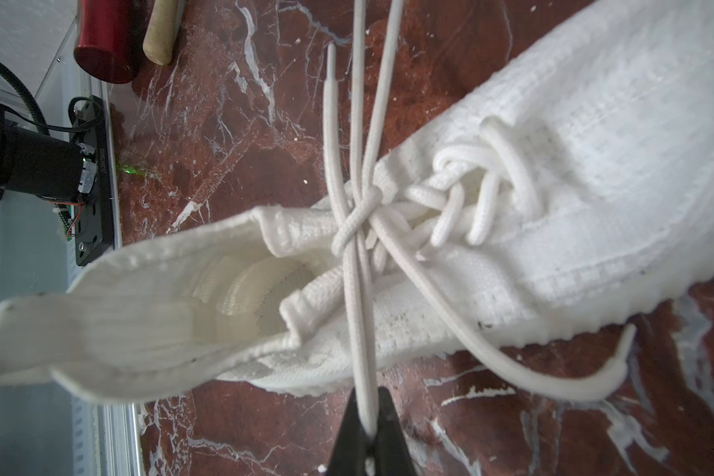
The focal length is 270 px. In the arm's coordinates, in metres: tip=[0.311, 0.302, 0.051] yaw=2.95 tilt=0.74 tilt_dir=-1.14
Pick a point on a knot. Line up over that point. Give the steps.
Knot: at (369, 203)
Spot straight below the gripper: (406, 362)
Error right in the picture ≈ 0.012 m (as if seen from straight overhead; perspective puts the point's pixel left of the landing spot)
Error up in the picture ≈ 0.058 m
Picture right, in the arm's axes = (cos(yaw), sin(yaw)) = (cos(2.95), sin(2.95)) = (-0.982, 0.190)
Picture up, in the arm's axes = (-sin(yaw), cos(yaw)) = (-0.190, -0.982)
Move = error right × picture right + error up × picture up = 0.012 × (-0.982, 0.190) + 0.058 × (-0.190, -0.982) = (-0.023, -0.055) m
New position = tip + move = (0.311, 0.302) + (-0.023, -0.055) = (0.288, 0.247) m
Distance to move = √((-0.023)² + (-0.055)²) = 0.060 m
Lined up to begin with (within 0.02 m)? 0.060 ≥ 0.02, so no
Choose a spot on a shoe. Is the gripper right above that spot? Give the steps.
Shoe: at (573, 196)
Spot straight below the gripper: (406, 362)
Error right in the picture ≈ 0.065 m
Error up in the picture ≈ 0.060 m
Picture right, in the arm's axes = (cos(yaw), sin(yaw)) = (cos(2.95), sin(2.95)) = (-0.982, 0.190)
Picture up, in the arm's axes = (-sin(yaw), cos(yaw)) = (-0.190, -0.982)
Move = error right × picture right + error up × picture up = 0.065 × (-0.982, 0.190) + 0.060 × (-0.190, -0.982) = (-0.075, -0.047) m
New position = tip + move = (0.311, 0.302) + (-0.075, -0.047) = (0.236, 0.255) m
Distance to move = √((-0.075)² + (-0.047)²) = 0.089 m
Lined up (within 0.02 m)? 0.089 ≥ 0.02, so no
